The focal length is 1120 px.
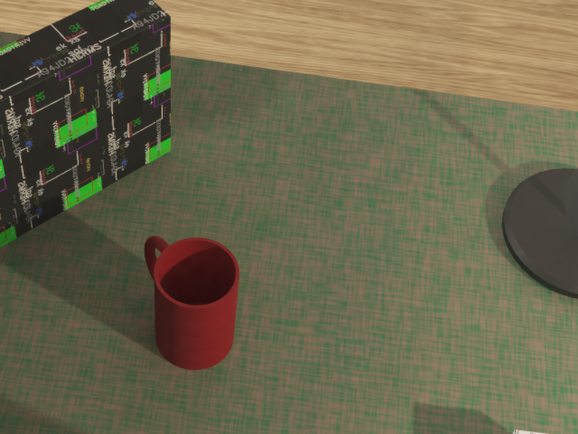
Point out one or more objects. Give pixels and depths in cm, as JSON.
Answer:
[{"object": "mug", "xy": [193, 284], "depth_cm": 99.2}]

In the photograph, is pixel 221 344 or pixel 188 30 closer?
pixel 221 344

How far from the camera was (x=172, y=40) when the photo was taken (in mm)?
2462

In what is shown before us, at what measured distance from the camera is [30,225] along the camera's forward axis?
1.046 meters

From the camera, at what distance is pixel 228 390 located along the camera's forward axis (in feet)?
3.184

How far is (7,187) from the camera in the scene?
98.4cm

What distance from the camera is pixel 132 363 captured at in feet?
3.208

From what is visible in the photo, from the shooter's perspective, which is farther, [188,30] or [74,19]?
[188,30]

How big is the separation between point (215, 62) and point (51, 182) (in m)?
0.264

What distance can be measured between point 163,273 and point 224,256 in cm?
5.4

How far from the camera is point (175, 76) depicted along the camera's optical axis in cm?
118.6

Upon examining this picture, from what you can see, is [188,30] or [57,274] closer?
[57,274]

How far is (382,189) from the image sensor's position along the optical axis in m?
1.118

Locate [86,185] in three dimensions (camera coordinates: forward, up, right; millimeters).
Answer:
(1065, 30, -193)

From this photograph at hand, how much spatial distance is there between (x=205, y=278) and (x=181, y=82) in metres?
0.282

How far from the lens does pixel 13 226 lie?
1029mm

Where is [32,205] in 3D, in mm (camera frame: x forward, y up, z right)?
(1028, 10, -236)

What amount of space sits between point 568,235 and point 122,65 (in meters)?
0.454
